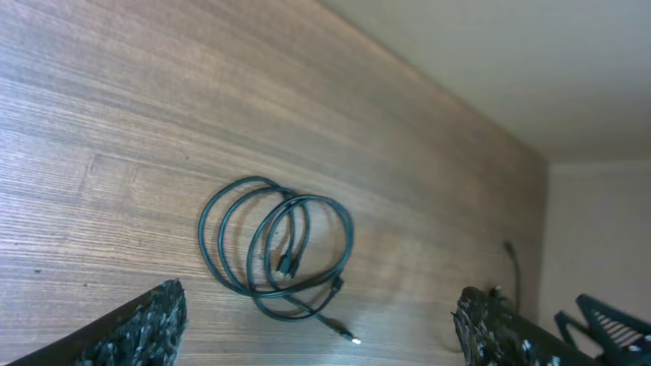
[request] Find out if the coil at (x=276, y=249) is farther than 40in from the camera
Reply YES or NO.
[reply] NO
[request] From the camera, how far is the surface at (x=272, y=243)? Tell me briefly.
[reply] The surface at (x=272, y=243) lies at roughly 16.0in from the camera.
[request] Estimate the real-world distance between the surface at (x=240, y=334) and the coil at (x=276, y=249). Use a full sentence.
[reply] The estimated distance from the coil at (x=276, y=249) to the surface at (x=240, y=334) is 4.1in.
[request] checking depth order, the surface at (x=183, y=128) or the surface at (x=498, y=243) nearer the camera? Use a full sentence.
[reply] Of the surface at (x=498, y=243) and the surface at (x=183, y=128), the one nearer the lens is the surface at (x=183, y=128).
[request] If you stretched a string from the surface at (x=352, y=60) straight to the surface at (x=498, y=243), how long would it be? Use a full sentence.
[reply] The vector from the surface at (x=352, y=60) to the surface at (x=498, y=243) has a length of 20.0in.
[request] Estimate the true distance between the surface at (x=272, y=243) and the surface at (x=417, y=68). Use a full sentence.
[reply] The straight-line distance between the surface at (x=272, y=243) and the surface at (x=417, y=68) is 15.5in.
